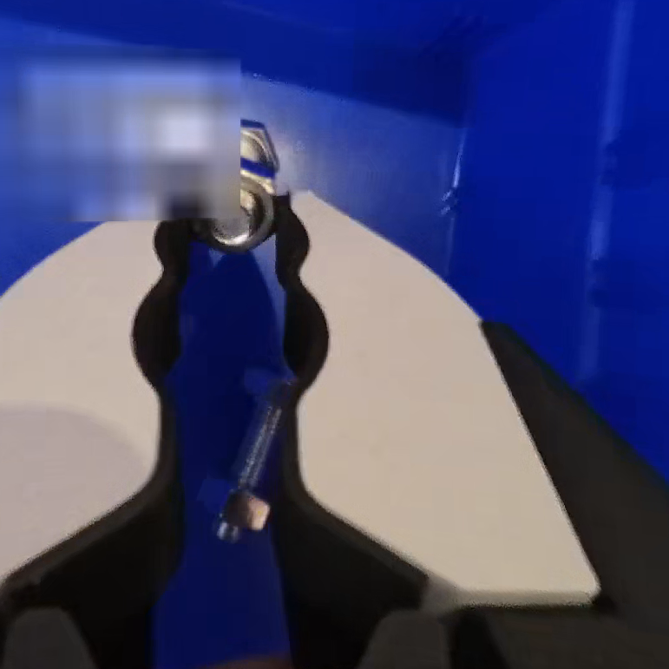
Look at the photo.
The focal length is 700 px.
Input: From the camera, how far is the spot at pixel (x=489, y=354) in mm? Number only.
Output: 94
Input: Nearer to camera: the spot at pixel (x=624, y=552), or the spot at pixel (x=613, y=107)?
Output: spot at pixel (x=624, y=552)
Input: Which one is deeper in the image, the spot at pixel (x=134, y=351) or the spot at pixel (x=370, y=659)?
Output: spot at pixel (x=134, y=351)
